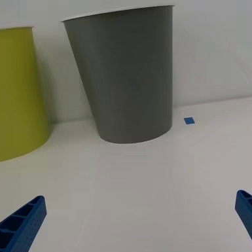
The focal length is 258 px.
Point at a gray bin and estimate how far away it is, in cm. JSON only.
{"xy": [126, 76], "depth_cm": 42.4}
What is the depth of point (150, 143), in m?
0.471
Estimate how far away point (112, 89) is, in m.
0.436
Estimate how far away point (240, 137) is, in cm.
44.9
